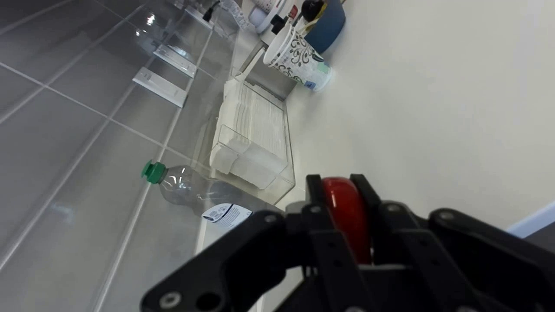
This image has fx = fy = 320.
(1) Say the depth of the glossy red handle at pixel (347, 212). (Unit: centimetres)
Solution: Approx. 13.6 centimetres.
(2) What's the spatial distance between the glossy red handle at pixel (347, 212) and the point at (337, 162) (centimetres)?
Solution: Approx. 35.9 centimetres.
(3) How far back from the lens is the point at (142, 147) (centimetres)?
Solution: Approx. 59.6 centimetres.
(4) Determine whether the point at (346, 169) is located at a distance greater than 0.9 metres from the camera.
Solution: No.
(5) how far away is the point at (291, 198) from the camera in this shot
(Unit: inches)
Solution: Approx. 22.1 inches.
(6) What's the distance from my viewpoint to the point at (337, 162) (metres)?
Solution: Approx. 0.489 metres.
